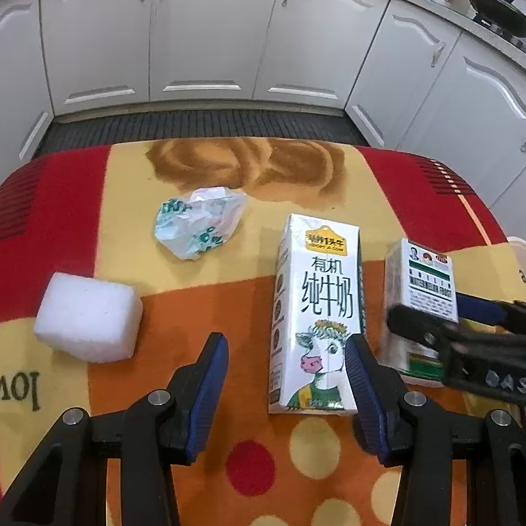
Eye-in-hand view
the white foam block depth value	5 inches
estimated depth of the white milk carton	6 inches
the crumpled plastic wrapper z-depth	7 inches
